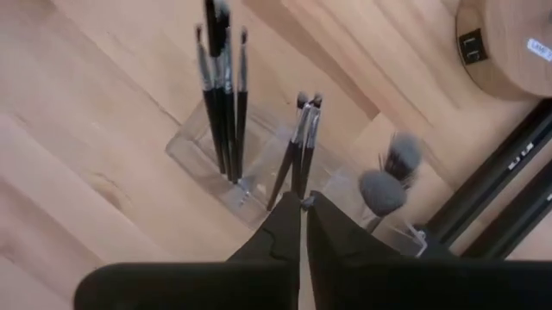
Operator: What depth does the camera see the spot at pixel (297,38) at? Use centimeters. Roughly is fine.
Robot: Approximately 25 cm.
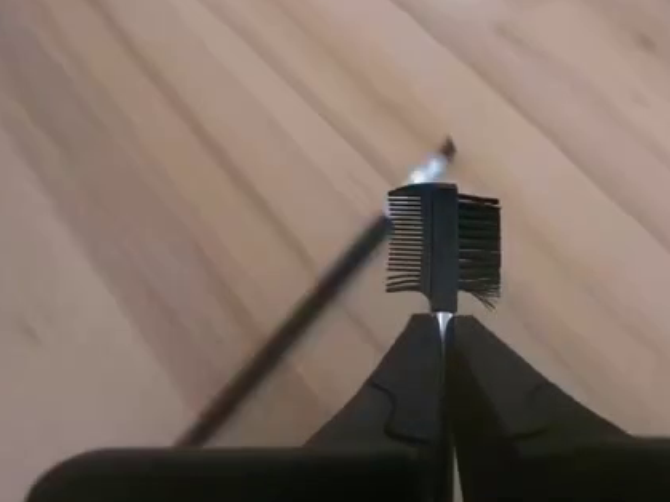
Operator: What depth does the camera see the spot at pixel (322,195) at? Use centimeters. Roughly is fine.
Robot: Approximately 17 cm.
